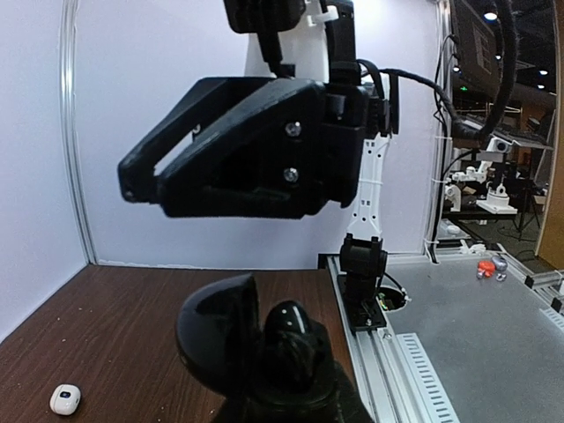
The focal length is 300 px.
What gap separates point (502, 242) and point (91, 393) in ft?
11.241

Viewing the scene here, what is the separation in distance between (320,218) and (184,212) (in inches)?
26.62

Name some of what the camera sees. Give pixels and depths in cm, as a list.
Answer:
- open charging case (220, 330): 6.5 cm

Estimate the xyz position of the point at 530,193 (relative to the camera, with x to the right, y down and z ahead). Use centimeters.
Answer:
(313.7, -35.0, 299.2)

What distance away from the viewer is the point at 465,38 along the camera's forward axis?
476 mm

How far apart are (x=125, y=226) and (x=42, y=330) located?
387 mm

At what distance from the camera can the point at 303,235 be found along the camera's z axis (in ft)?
2.534

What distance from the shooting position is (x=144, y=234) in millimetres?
772

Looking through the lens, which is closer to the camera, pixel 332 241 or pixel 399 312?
pixel 399 312

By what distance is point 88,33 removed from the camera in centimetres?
59.2

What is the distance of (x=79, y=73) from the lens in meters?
0.627

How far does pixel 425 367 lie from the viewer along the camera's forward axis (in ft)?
1.308

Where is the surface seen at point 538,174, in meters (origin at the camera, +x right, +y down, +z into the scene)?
(3.071, -0.569, 2.740)

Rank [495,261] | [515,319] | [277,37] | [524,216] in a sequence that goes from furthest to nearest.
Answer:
[524,216], [495,261], [515,319], [277,37]

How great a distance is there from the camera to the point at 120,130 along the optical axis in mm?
683

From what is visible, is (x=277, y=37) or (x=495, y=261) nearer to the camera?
(x=277, y=37)

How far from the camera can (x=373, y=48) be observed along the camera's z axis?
0.618 metres

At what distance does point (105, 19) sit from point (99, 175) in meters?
0.452
